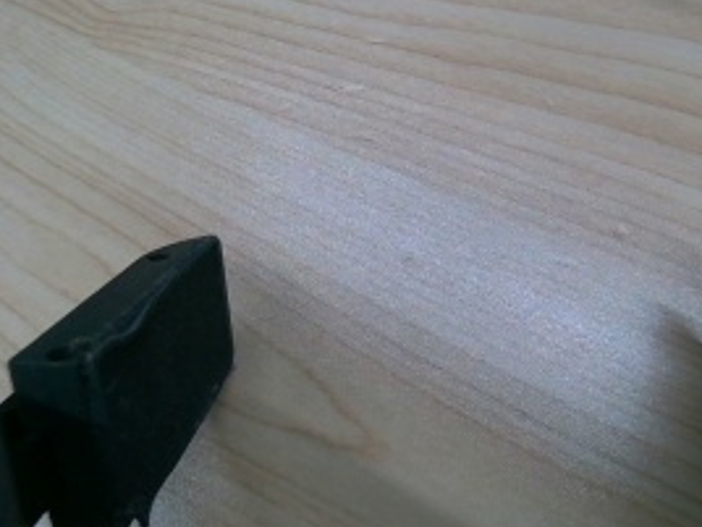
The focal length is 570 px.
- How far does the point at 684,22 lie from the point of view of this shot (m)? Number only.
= 0.125
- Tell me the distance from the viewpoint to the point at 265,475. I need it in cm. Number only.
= 9.4
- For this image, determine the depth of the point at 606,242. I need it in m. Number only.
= 0.104
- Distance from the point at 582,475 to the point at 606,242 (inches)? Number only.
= 1.7
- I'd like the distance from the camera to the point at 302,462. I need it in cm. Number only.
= 9.5
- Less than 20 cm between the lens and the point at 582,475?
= Yes.
